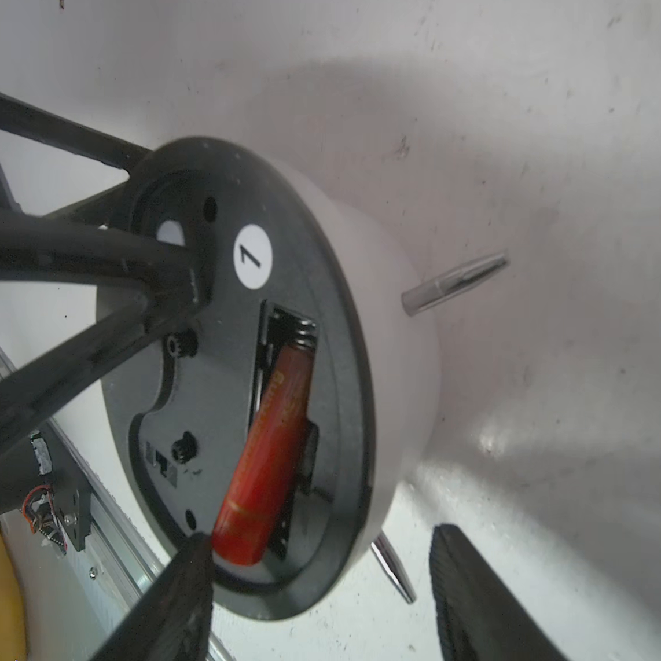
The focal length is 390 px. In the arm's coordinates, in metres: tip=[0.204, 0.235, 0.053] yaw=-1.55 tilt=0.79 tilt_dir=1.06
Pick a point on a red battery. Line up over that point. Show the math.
Red battery: pixel (268, 448)
Where the gripper would land: (298, 550)
Error right in the picture ~ -0.003 m
Error up in the picture ~ 0.025 m
Picture right, in the arm's axes = (cos(yaw), sin(yaw)) = (cos(-1.55), sin(-1.55)) = (0.021, -1.000)
Picture up, in the arm's axes = (-sin(yaw), cos(yaw)) = (1.000, 0.021)
Move = error right * picture right + error up * picture up = -0.003 * (0.021, -1.000) + 0.025 * (1.000, 0.021) = (0.025, 0.004) m
Target = tip + move = (0.204, 0.235) + (0.025, 0.004) = (0.229, 0.239) m
Distance to move = sqrt(0.025**2 + 0.004**2) = 0.025 m
Lined up already (within 0.02 m)? 0.025 >= 0.02, so no
